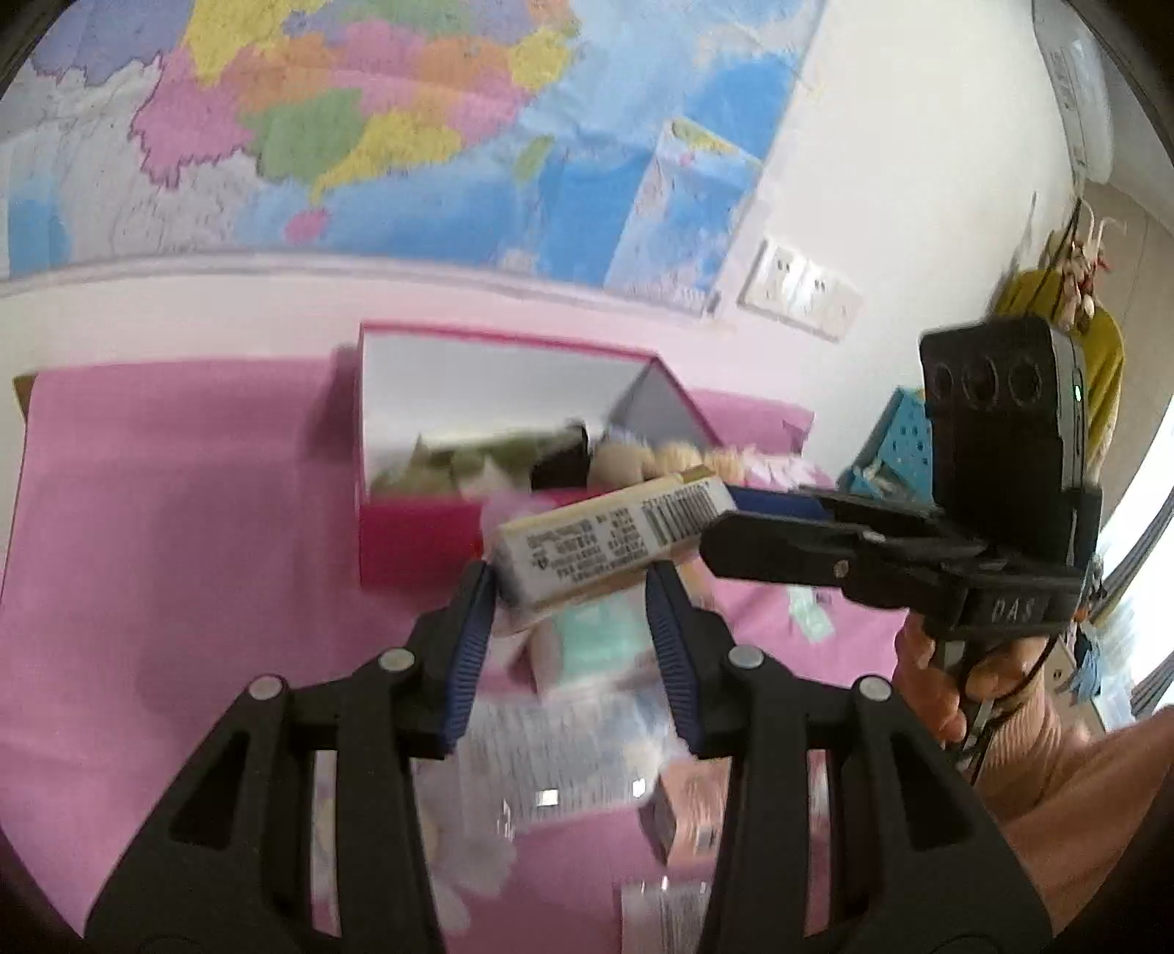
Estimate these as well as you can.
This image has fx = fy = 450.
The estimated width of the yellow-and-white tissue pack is 1.0 inches.
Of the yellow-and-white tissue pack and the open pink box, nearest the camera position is the yellow-and-white tissue pack.
